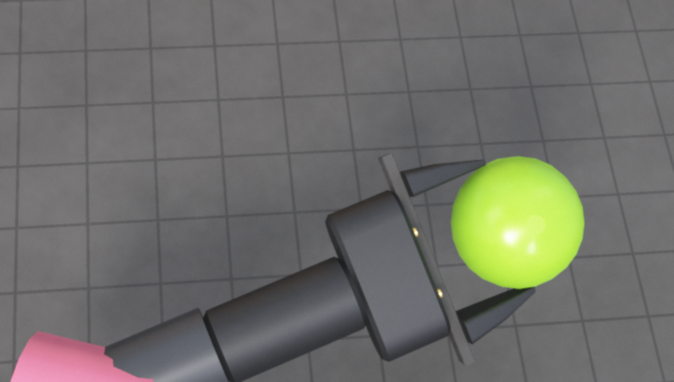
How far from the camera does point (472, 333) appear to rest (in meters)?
0.58

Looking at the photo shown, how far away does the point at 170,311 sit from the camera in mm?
705

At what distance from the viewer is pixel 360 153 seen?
770mm

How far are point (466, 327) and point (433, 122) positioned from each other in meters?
0.24

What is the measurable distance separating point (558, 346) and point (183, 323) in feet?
0.88

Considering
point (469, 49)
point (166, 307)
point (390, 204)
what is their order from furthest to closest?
point (469, 49) → point (166, 307) → point (390, 204)

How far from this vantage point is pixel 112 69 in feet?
2.56

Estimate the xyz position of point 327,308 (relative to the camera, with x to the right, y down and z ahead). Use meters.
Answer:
(-0.005, 0.059, 0.567)

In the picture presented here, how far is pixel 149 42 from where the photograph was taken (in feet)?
2.61

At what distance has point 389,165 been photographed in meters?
0.58

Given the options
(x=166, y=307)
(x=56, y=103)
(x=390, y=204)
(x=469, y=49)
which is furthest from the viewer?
(x=469, y=49)

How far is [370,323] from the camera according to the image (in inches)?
22.72

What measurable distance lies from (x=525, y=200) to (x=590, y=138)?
0.25 m

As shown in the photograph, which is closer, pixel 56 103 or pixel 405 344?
pixel 405 344

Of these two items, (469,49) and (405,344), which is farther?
(469,49)

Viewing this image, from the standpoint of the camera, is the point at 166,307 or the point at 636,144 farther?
the point at 636,144

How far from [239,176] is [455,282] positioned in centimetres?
15.9

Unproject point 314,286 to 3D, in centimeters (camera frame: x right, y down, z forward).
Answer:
(-1.1, 4.8, 57.0)

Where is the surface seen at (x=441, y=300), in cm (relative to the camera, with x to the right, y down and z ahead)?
(5.4, 5.7, 58.9)

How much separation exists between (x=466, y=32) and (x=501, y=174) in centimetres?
27.3

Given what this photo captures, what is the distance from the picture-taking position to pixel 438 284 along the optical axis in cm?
58.9

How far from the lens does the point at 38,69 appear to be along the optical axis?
2.546ft

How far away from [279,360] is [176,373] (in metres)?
0.05
